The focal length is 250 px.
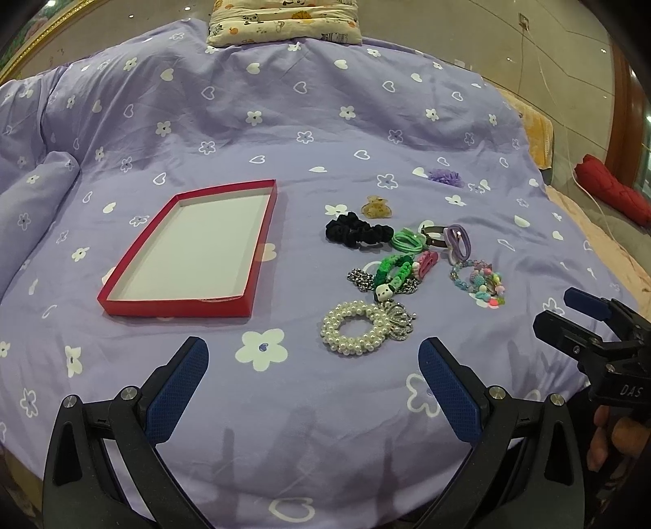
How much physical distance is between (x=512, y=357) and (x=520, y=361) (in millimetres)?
13

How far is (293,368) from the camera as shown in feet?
0.597

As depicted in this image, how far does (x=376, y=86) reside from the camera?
0.535 metres

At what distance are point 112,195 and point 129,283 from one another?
35.5 cm

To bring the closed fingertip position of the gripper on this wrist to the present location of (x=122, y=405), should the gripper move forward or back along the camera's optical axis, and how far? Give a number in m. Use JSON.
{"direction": "back", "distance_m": 0.076}

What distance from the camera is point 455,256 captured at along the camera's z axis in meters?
0.292

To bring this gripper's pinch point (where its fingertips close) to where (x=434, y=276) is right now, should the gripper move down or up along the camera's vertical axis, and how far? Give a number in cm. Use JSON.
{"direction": "up", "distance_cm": 2.5}

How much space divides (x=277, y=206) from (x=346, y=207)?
114 mm

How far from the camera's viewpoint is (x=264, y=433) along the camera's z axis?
0.467 ft

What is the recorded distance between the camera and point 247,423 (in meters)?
0.147

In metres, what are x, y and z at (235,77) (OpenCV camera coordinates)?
(-0.203, -0.492, 0.489)

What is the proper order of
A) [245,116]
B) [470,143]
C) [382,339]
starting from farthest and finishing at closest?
[470,143]
[245,116]
[382,339]

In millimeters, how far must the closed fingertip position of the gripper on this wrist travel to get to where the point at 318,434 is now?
80

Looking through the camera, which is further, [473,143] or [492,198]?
[473,143]

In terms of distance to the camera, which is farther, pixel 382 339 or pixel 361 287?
pixel 361 287

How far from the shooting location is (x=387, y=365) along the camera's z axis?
0.607 feet

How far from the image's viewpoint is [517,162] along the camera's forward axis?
57.3cm

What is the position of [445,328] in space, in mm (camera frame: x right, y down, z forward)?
(123, 56, 208)

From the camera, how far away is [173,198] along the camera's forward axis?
0.427 m

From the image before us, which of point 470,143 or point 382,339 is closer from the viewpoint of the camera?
point 382,339

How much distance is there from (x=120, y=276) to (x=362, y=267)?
0.330 m

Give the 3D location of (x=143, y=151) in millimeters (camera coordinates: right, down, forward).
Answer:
(-440, -300, 484)

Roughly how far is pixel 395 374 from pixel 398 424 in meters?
0.041

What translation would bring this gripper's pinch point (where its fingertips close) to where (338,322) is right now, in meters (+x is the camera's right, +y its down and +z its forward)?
(0.022, 0.014, 0.088)

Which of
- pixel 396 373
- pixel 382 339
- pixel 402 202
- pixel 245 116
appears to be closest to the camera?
pixel 396 373

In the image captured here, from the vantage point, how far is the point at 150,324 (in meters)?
0.232

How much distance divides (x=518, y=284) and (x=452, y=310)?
0.122 m
